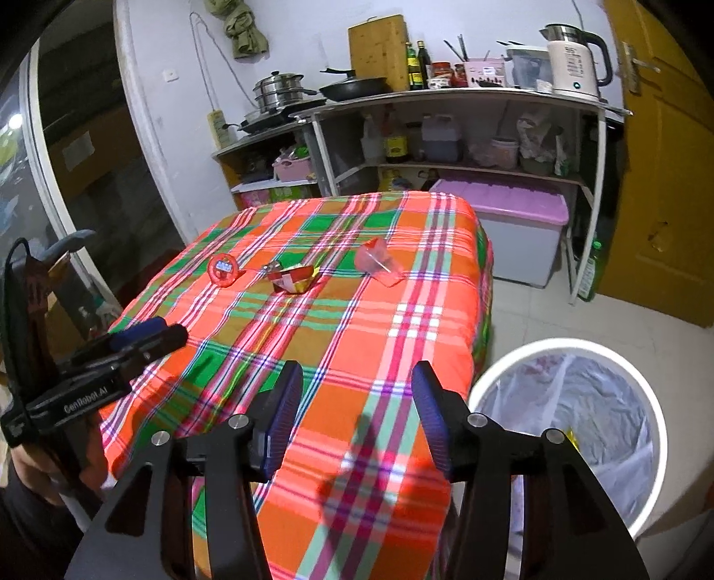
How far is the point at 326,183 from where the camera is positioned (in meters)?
1.07

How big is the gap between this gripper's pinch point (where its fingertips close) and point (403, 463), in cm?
8.0

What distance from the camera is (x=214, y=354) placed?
26.9 cm

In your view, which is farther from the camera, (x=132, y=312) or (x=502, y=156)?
(x=502, y=156)

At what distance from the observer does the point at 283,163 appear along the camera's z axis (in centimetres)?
108.3

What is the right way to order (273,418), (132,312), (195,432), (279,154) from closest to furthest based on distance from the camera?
(273,418) → (195,432) → (132,312) → (279,154)

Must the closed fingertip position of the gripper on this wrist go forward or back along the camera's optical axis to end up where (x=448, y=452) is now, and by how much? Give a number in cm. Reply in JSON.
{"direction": "back", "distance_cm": 6.3}

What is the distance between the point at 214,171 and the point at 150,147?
425 mm

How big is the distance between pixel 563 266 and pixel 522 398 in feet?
3.35

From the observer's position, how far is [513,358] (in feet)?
0.78

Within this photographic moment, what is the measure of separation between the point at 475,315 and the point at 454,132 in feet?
3.29

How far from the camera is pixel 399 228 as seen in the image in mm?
384

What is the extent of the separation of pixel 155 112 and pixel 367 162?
1168mm

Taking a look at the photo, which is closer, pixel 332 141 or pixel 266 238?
pixel 266 238

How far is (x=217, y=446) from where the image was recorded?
0.205ft

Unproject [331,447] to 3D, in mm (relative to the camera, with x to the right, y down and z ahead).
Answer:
(-16, 103, 173)

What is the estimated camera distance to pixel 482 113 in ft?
2.93

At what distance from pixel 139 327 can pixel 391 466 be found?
23.3cm

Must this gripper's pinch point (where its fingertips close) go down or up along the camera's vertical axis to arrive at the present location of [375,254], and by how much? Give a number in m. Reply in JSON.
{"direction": "up", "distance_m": 0.085}

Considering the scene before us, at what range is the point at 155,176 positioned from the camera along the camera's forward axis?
110.1 centimetres

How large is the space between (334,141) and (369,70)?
0.43 meters

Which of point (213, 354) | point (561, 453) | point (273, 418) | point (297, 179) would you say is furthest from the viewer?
point (297, 179)

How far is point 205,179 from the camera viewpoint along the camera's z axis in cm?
125.7

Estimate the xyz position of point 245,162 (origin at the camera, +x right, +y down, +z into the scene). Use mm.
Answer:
(-624, -786, 1339)

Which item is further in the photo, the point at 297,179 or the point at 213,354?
the point at 297,179

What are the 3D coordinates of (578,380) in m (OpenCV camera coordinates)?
(0.265, 0.095, 0.235)

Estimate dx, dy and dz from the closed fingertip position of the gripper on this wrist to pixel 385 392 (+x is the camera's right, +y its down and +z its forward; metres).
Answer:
(0.022, 0.034, 0.070)
